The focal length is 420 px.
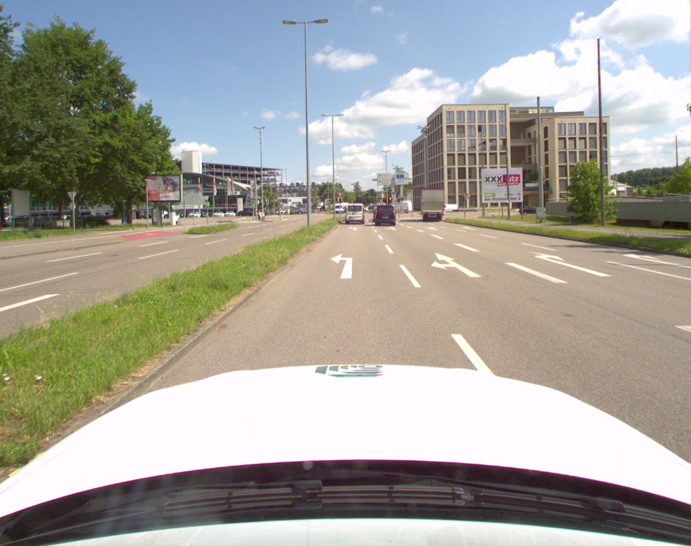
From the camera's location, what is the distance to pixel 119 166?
3992 cm

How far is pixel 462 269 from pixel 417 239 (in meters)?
9.81

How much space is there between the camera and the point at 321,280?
29.7 feet

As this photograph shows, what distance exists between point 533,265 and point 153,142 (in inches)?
1904

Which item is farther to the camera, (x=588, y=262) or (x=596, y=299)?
(x=588, y=262)

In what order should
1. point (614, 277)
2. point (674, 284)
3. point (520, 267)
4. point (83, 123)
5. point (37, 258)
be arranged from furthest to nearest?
1. point (83, 123)
2. point (37, 258)
3. point (520, 267)
4. point (614, 277)
5. point (674, 284)

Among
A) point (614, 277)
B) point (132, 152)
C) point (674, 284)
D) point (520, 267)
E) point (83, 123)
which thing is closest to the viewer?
point (674, 284)

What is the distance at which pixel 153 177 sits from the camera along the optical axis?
40.8 meters

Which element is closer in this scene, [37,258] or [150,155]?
[37,258]

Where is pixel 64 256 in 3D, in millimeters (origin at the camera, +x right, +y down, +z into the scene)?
(-11735, -735, 17367)

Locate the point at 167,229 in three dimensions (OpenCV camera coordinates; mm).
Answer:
(-16675, -4080, 38522)

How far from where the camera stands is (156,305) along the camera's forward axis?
6017 mm

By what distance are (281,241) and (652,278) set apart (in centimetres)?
1174

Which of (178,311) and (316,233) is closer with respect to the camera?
(178,311)

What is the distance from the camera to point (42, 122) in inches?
1074

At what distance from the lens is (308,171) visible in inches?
921

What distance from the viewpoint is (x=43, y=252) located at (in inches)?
748

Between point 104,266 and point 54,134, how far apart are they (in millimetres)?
22900

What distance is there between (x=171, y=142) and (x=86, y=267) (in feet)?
146

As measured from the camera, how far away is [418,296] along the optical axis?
290 inches

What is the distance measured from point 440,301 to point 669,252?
10.5 metres

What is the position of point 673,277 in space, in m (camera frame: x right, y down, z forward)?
(6.86, 0.06, 8.86)

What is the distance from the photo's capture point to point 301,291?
310 inches
